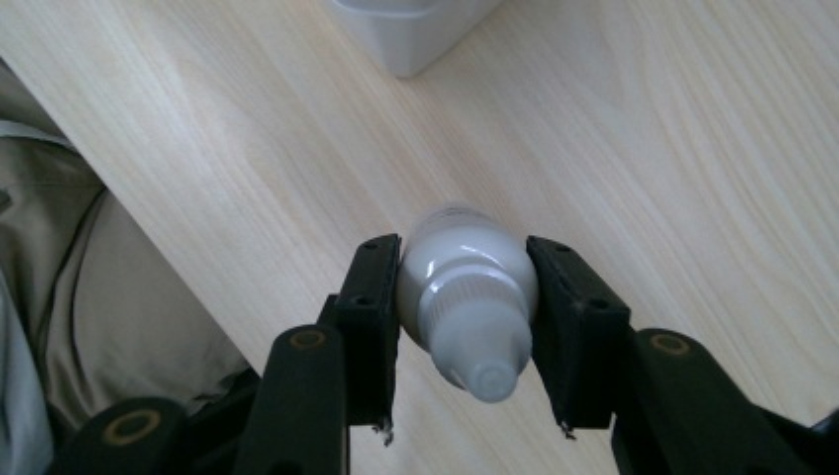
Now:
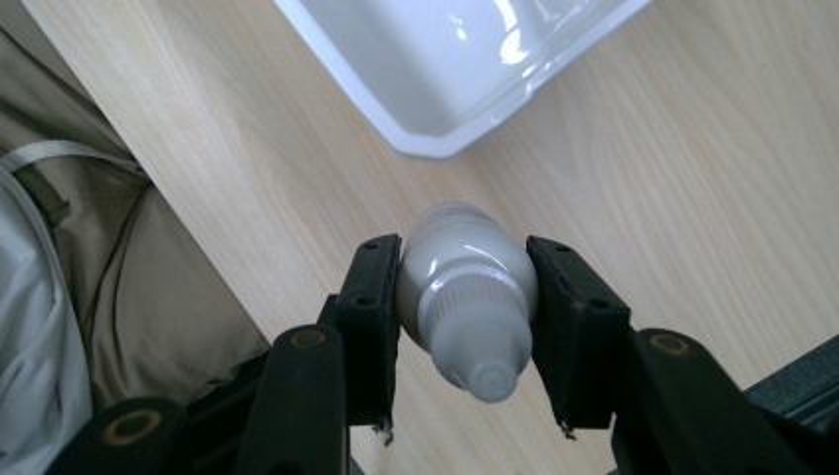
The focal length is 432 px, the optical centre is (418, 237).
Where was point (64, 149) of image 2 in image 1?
[1, 130]
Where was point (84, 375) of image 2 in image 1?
[36, 395]
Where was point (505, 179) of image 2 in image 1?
[528, 117]
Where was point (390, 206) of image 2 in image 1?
[378, 163]
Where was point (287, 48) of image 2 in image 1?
out of view
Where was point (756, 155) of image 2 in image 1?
out of view
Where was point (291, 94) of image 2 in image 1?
[239, 21]
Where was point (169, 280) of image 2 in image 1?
[134, 279]
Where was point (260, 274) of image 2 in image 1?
[217, 260]
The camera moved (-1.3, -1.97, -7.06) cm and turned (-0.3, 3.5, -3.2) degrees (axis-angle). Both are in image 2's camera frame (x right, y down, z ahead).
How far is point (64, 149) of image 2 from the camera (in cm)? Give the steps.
In image 1: (1, 130)
Lens distortion: small
Corrected for the turn = (1, 130) rotated by (0.3, -3.5, 3.2) degrees = (-47, 95)
Disparity in x = -47 - 64 = -111 px
Pixels from centre = -47 - 418 = -465 px
Depth = (focal length × move right - pixels from centre × move ahead) / disparity = (432 × (-1.3) - (-465) × (-7.06)) / (-111) = (-561.6 - 3282.9) / (-111) = -3844.5 / (-111) = 34.6 cm
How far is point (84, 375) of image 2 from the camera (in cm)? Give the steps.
In image 1: (36, 395)
Lens distortion: small
Corrected for the turn = (36, 395) rotated by (0.3, -3.5, 3.2) degrees = (-22, 378)
Disparity in x = -22 - 84 = -106 px
Pixels from centre = -22 - 418 = -440 px
Depth = (focal length × move right - pixels from centre × move ahead) / disparity = (432 × (-1.3) - (-440) × (-7.06)) / (-106) = (-561.6 - 3106.4) / (-106) = -3668 / (-106) = 34.6 cm
